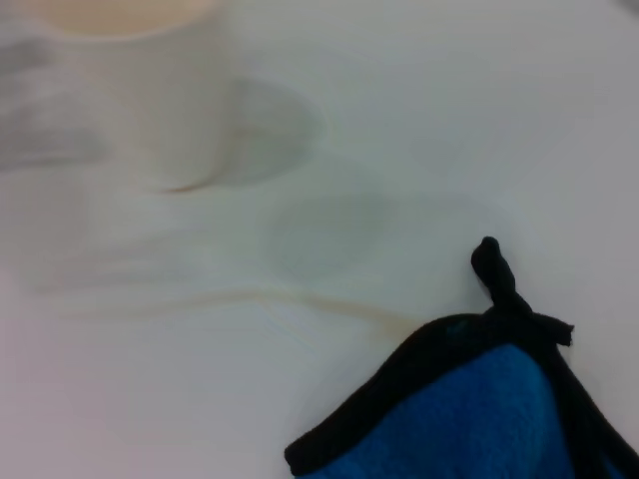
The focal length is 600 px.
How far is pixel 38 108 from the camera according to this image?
0.841ft

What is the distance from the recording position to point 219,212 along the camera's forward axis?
0.740ft

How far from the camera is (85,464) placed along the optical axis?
6.85 inches

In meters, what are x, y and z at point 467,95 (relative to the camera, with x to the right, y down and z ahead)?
(0.061, -0.063, 0.263)

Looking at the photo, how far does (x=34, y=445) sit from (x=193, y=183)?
10.5cm

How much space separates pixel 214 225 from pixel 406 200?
0.07 m

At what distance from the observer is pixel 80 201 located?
22.9cm

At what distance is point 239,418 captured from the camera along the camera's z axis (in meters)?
0.18

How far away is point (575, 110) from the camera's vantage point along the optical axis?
25.7 cm

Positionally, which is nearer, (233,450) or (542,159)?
(233,450)

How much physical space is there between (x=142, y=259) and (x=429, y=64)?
153 mm

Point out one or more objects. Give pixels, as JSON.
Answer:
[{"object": "brown water stains", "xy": [329, 304]}]

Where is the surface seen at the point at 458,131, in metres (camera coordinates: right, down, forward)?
(0.055, -0.045, 0.250)

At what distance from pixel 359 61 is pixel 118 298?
15.0 centimetres

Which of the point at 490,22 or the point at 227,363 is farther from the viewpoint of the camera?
the point at 490,22

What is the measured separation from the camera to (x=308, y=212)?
0.23 m

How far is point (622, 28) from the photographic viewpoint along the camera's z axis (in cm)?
28.8

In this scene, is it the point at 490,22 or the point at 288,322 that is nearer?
the point at 288,322
